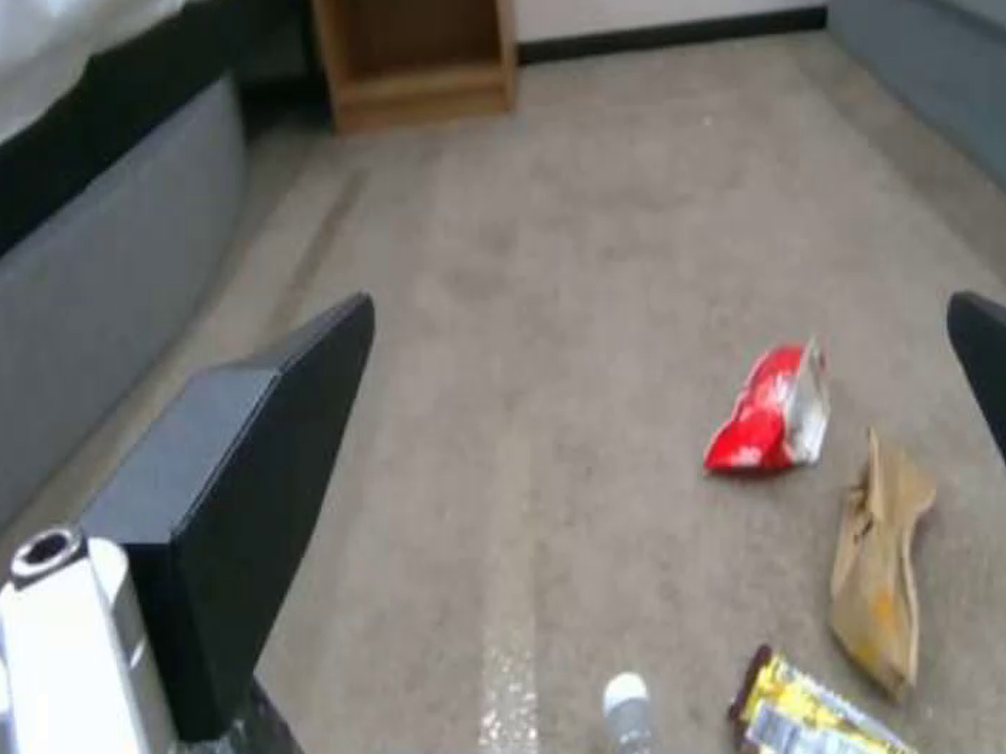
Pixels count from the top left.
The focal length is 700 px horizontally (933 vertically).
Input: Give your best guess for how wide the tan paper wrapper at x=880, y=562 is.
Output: 2.5 in
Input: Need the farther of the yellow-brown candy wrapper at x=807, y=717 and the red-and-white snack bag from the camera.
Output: The red-and-white snack bag
